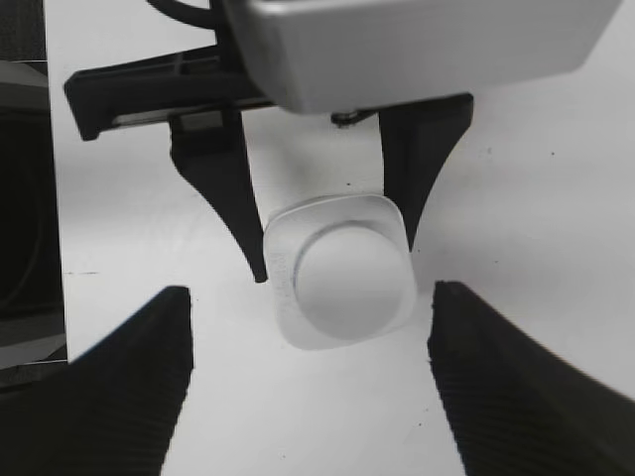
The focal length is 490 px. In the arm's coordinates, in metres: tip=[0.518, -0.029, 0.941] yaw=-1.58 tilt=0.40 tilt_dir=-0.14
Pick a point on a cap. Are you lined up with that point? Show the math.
Cap: pixel (352, 278)
Spot straight below the gripper: (304, 288)
Error right in the picture: about 0.017 m
Error up in the picture: about 0.003 m
Picture right, in the arm's axes = (cos(yaw), sin(yaw)) = (cos(-1.58), sin(-1.58)) = (-0.009, -1.000)
Picture up, in the arm's axes = (-sin(yaw), cos(yaw)) = (1.000, -0.009)
Move = error right * picture right + error up * picture up = 0.017 * (-0.009, -1.000) + 0.003 * (1.000, -0.009) = (0.003, -0.017) m
Target = tip + move = (0.518, -0.029) + (0.003, -0.017) = (0.521, -0.046) m
Distance to move = sqrt(0.003^2 + (-0.017)^2) = 0.017 m
Lined up (within 0.02 m)? 0.017 < 0.02, so yes
